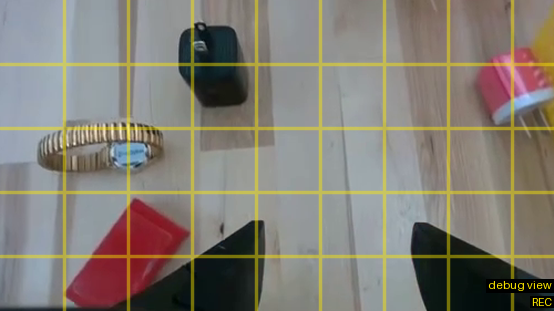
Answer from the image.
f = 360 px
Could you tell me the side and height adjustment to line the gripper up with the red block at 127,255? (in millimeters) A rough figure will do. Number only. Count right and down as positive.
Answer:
[-106, +52]
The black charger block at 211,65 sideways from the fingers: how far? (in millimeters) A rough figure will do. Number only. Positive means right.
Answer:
-62
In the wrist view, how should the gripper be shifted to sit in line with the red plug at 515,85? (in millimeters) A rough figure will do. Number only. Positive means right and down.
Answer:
[+108, -33]
